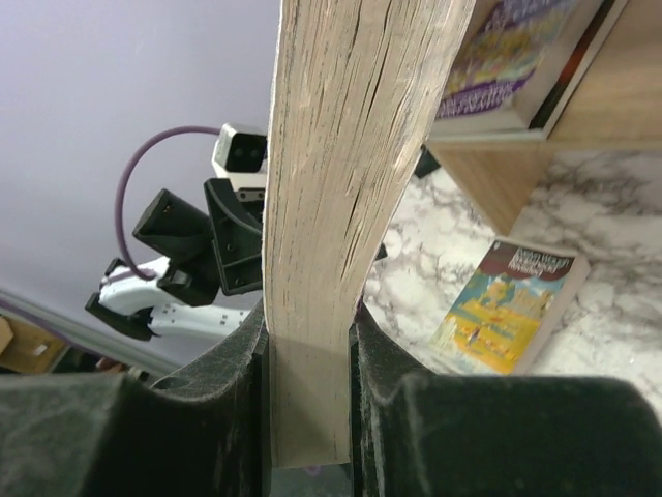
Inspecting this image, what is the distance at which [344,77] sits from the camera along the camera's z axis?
0.300ft

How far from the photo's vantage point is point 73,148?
26.88 inches

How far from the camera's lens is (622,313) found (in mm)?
443

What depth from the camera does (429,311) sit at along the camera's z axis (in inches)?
24.57

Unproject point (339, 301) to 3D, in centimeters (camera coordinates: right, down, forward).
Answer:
(0.2, 1.4, 11.4)

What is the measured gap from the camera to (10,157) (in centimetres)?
64.7

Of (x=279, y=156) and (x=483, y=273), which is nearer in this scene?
(x=279, y=156)

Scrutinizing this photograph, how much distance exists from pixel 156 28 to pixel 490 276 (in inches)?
26.49

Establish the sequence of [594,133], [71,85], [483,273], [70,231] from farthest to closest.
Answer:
1. [70,231]
2. [71,85]
3. [483,273]
4. [594,133]

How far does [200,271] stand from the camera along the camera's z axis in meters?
0.465

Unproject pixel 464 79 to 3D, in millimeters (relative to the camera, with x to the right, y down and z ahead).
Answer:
(144, -189, 443)

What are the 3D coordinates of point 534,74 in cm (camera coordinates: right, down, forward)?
(17.8, -15.8, 35.8)

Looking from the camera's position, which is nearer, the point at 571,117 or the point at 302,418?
the point at 302,418

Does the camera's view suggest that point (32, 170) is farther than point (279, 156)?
Yes

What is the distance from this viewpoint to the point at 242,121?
31.14 inches

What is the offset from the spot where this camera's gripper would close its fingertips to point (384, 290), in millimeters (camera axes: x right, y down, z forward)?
(94, 49, 567)

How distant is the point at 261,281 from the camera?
1.081 feet

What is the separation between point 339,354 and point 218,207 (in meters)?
0.252

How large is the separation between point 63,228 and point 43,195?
0.064m

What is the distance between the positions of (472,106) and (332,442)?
0.373 meters

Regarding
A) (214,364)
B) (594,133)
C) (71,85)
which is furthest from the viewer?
(71,85)

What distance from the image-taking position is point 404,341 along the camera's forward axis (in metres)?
0.097

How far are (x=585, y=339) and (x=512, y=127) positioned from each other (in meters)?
0.257

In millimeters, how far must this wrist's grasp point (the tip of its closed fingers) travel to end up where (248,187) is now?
280

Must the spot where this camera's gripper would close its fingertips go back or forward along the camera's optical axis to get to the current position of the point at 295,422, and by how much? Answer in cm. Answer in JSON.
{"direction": "back", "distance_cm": 3.1}

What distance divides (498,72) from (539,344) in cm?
30.7

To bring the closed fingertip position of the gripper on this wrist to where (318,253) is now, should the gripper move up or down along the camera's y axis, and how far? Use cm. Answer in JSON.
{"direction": "up", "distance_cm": 1.9}
